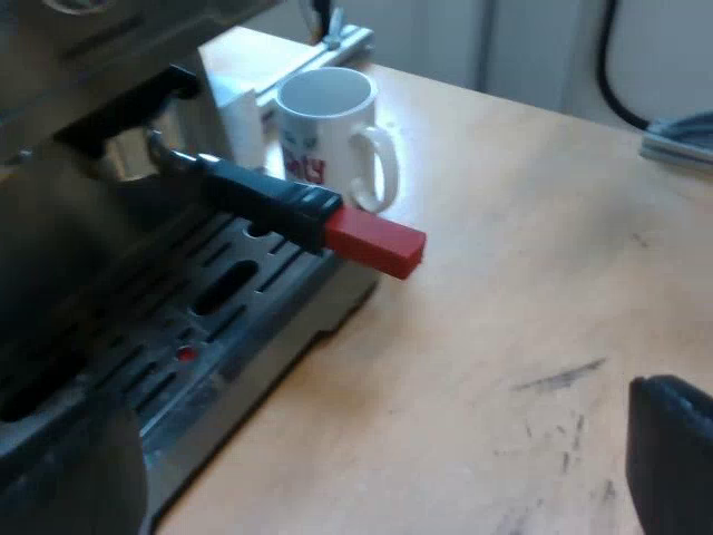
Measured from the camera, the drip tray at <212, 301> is 43.2 cm away.
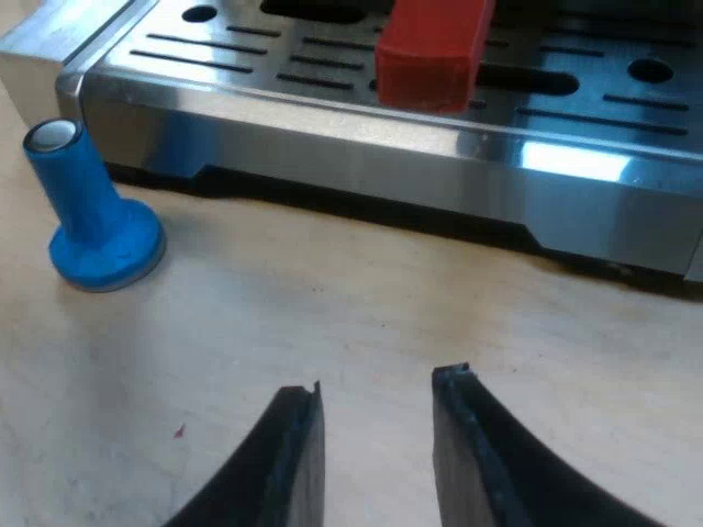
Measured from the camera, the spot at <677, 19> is 31.4 cm away.
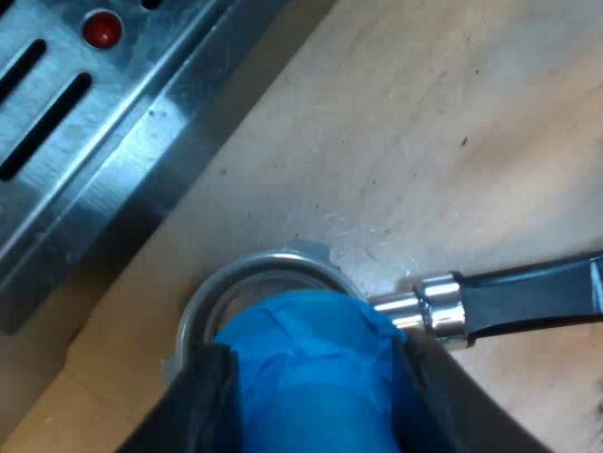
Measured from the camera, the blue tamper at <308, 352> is 12.3 cm away.
